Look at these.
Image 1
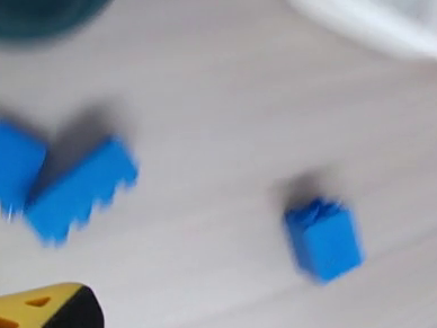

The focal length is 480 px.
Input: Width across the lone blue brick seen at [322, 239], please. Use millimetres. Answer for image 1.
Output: 41
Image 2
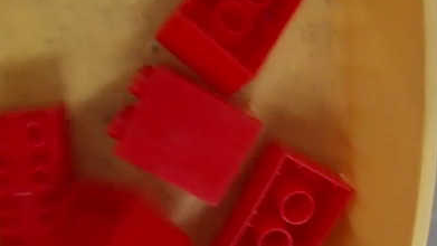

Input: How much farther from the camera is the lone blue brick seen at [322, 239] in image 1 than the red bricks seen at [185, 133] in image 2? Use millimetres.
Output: 125
